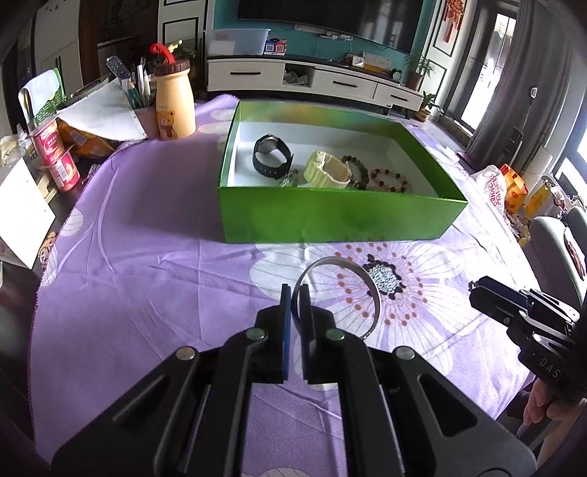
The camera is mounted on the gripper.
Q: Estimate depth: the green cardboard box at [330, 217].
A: 0.203 m
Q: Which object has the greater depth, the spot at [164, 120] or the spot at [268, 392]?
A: The spot at [164, 120]
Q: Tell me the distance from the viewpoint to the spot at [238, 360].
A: 0.065 m
